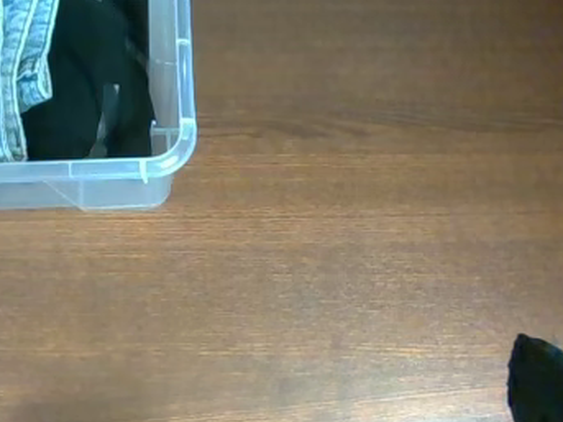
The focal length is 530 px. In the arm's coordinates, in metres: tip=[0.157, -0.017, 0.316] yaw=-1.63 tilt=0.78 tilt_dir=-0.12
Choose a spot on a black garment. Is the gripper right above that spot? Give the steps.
Black garment: pixel (91, 96)
Where the gripper would land: (184, 377)
Gap right in the picture ~ -0.071 m
Gap up in the picture ~ 0.187 m
Picture right, in the arm's axes = (cos(yaw), sin(yaw)) = (cos(-1.63), sin(-1.63)) = (-0.059, -0.998)
Picture up, in the arm's axes = (-sin(yaw), cos(yaw)) = (0.998, -0.059)
Move = gap right * picture right + gap up * picture up = -0.071 * (-0.059, -0.998) + 0.187 * (0.998, -0.059) = (0.191, 0.060) m
New position = tip + move = (0.157, -0.017) + (0.191, 0.060) = (0.348, 0.043) m
Length of the move = sqrt(0.191**2 + 0.060**2) = 0.200 m
Lined up (within 0.02 m)? 0.200 >= 0.02, so no
